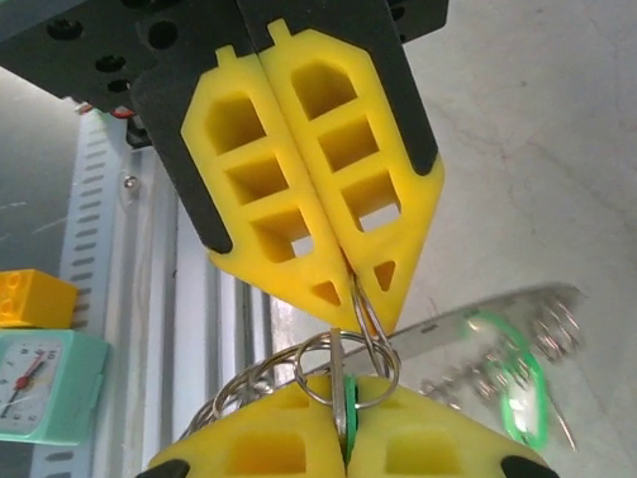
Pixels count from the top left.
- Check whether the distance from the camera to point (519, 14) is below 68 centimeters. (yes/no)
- yes
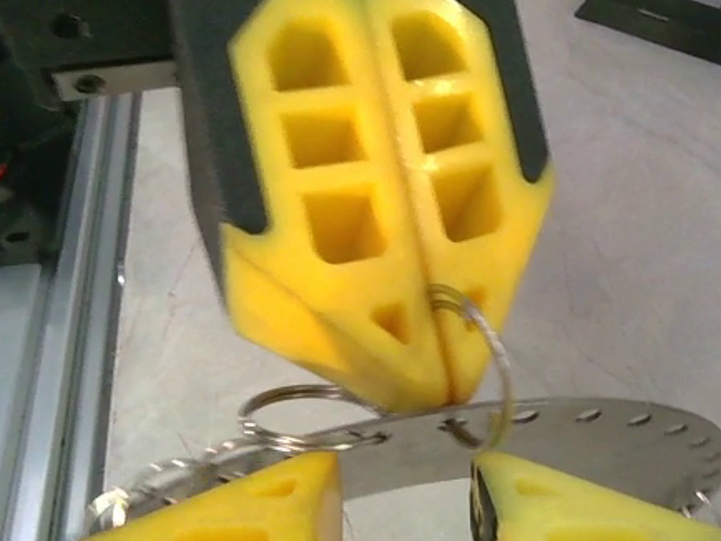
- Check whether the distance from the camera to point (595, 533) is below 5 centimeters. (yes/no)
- no
